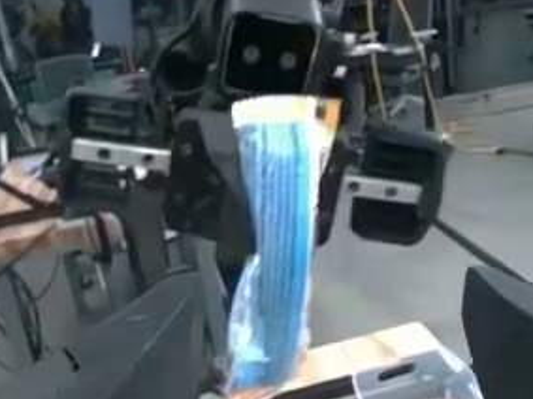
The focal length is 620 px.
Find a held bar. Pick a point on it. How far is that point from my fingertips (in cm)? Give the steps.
Where the fingertips would meet: pixel (346, 297), depth ~ 10.9 cm
Held bar: pixel (275, 245), depth ~ 21.1 cm
Ahead = object depth - fingertip depth = 21.1 - 10.9 = 10.2 cm
Right of the fingertips ~ -1.4 cm
Down from the fingertips ~ -0.1 cm
Straight-line distance = sqrt(ahead**2 + right**2 + down**2) = sqrt(10.2**2 + (-1.4)**2 + (-0.1)**2) = 10.3 cm
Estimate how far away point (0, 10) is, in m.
4.943
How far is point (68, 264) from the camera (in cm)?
279.8
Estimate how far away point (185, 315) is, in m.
0.087
